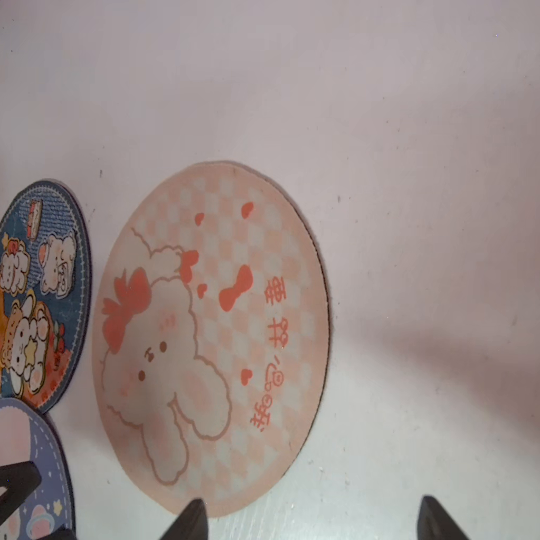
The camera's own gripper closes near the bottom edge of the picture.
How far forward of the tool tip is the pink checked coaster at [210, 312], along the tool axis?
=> approx. 11.1 cm
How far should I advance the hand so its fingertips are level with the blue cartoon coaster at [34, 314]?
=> approx. 19.6 cm
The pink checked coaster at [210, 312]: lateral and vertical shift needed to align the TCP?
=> left: 5.9 cm / up: 0.2 cm
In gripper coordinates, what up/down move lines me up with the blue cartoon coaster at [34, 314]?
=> down: 4.2 cm
